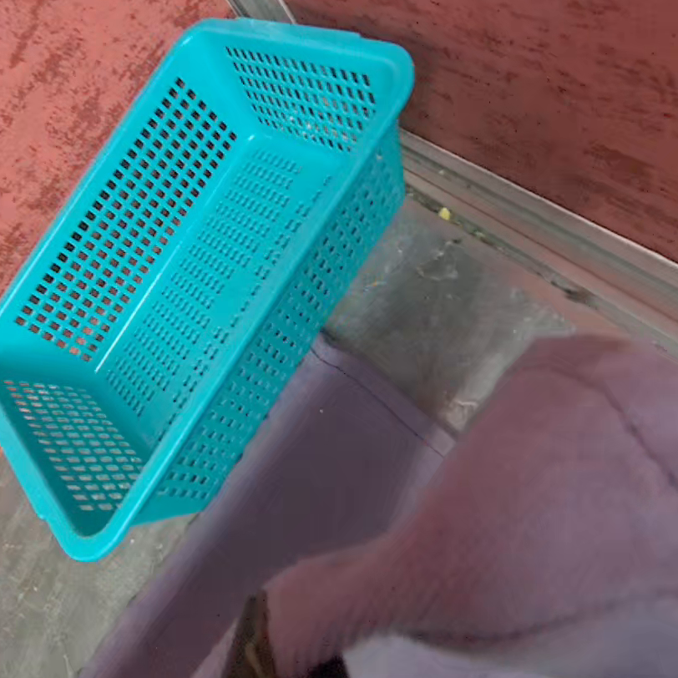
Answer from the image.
(1) what length is the teal basket at <146, 335>
(A) 19.5 cm
(B) 35.7 cm
Solution: B
